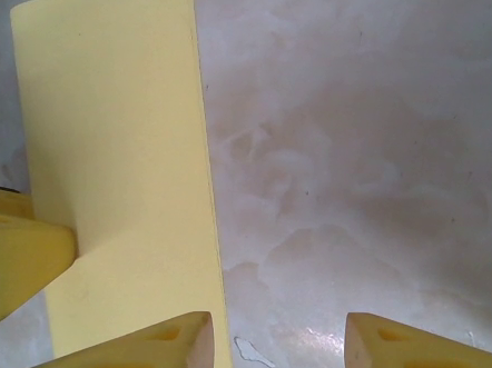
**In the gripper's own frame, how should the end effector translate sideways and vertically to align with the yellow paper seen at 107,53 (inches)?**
2.6 in left, 1.5 in up

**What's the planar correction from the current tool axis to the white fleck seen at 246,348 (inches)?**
0.4 in left, 1.7 in down

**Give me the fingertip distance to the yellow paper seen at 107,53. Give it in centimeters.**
roughly 13.1 cm

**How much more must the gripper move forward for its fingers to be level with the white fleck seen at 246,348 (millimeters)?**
roughly 35 mm

